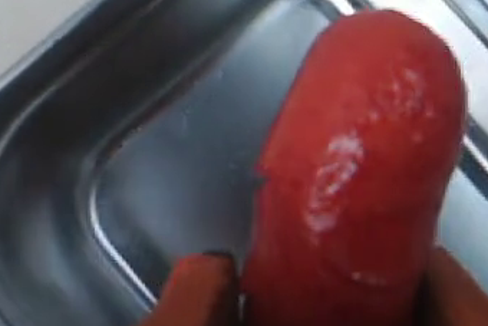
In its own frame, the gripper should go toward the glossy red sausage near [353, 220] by 0.3 cm to the right and 2.7 cm up.
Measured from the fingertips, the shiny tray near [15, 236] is 8.4 cm away.
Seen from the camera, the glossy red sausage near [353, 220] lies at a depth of 9.3 cm.
